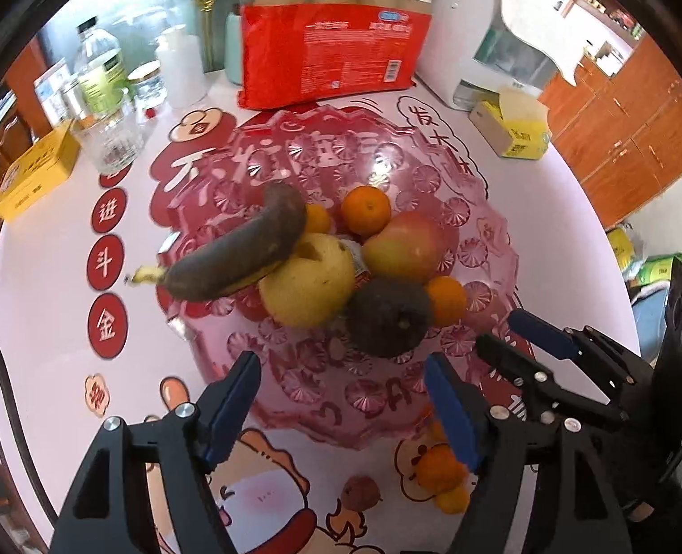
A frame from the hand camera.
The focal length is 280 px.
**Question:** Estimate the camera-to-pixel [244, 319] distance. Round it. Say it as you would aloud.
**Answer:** Nineteen centimetres

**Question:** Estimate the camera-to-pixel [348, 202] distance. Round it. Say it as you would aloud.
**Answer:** Twenty-four centimetres

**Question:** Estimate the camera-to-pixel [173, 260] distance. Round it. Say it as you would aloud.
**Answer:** Sixteen centimetres

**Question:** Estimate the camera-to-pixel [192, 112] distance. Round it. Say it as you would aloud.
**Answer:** Twenty-nine centimetres

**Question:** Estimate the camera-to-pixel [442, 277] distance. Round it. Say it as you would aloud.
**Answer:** Twenty centimetres

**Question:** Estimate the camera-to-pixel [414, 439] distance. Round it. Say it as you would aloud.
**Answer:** Twenty centimetres

